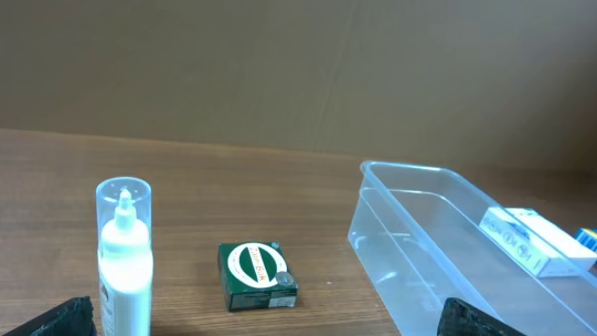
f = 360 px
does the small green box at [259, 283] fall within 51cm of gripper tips Yes
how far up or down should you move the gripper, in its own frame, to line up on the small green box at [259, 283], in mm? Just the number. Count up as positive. -143
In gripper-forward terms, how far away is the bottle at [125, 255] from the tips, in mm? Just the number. 93
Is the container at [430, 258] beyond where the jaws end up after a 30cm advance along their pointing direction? No
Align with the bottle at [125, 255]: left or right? left
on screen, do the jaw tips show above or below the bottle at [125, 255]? Below
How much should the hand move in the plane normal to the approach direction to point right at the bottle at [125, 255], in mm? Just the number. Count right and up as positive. (-81, -50)
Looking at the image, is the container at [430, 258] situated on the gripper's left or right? right
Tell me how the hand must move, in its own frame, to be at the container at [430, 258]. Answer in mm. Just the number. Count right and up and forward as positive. (126, -100, 157)
